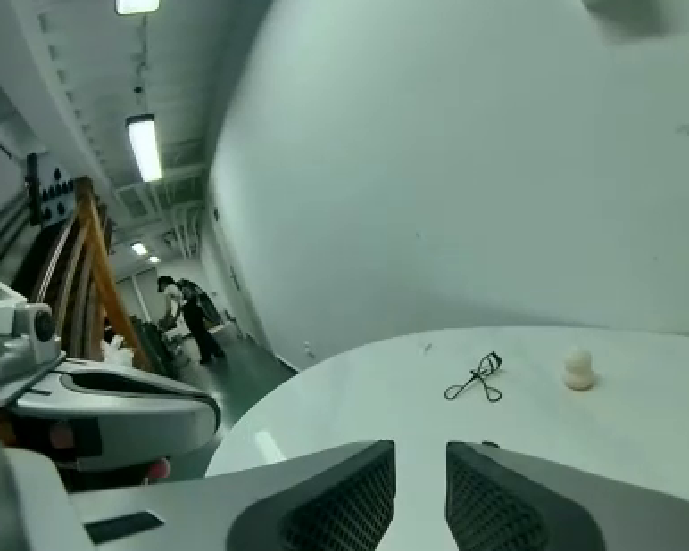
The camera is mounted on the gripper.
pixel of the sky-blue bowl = Not in frame
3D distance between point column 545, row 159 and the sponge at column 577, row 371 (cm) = 34.3
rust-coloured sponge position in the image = No rust-coloured sponge visible
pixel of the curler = column 481, row 373
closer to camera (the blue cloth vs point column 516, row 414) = Not found
